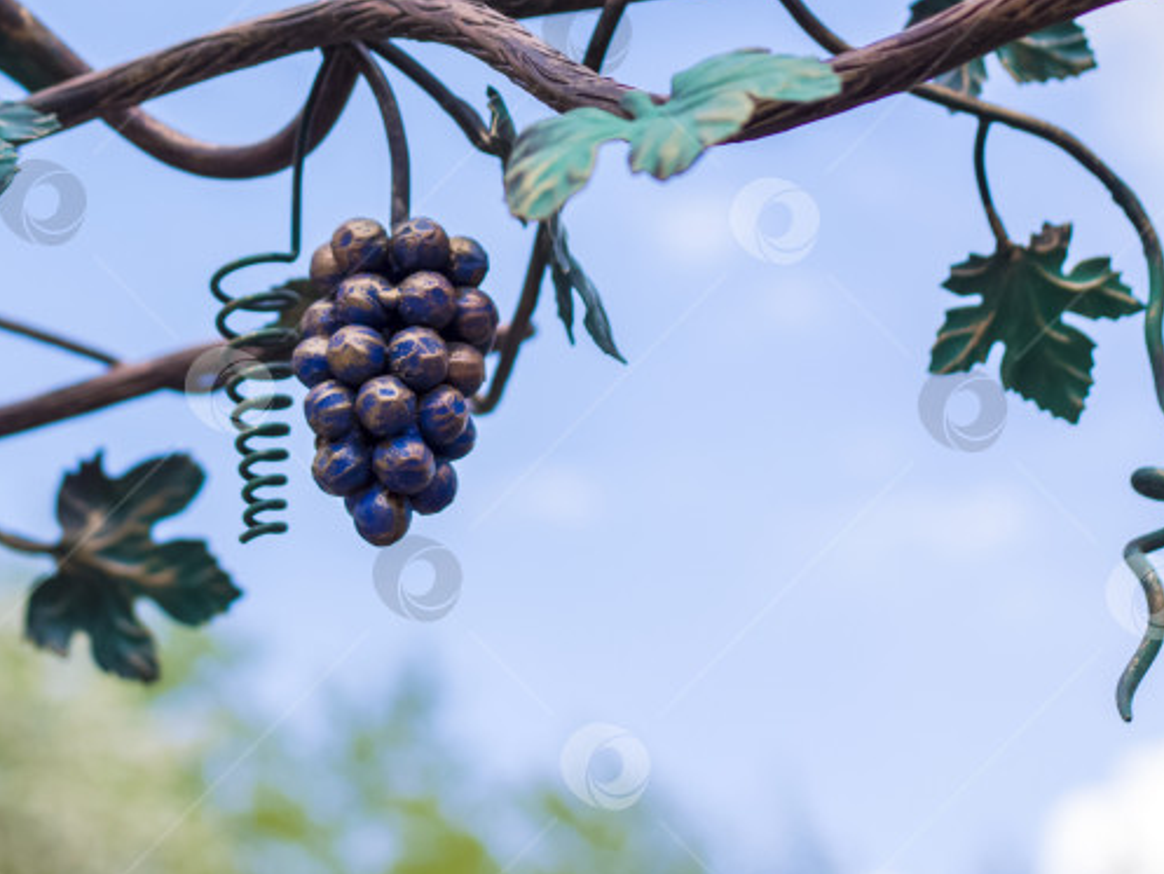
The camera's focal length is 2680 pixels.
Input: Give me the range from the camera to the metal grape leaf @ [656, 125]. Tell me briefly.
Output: The z-distance from the camera to the metal grape leaf @ [656, 125] is 111.1 centimeters.
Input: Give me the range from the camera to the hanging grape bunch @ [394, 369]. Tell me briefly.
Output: The z-distance from the camera to the hanging grape bunch @ [394, 369] is 127.2 centimeters.
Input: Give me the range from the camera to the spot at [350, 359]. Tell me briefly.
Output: The z-distance from the camera to the spot at [350, 359] is 126.8 centimeters.
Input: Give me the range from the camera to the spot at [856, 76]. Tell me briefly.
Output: The z-distance from the camera to the spot at [856, 76] is 114.9 centimeters.
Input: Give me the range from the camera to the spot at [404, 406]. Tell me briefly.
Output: The z-distance from the camera to the spot at [404, 406] is 125.3 centimeters.
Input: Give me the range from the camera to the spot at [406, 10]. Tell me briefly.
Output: The z-distance from the camera to the spot at [406, 10] is 137.4 centimeters.
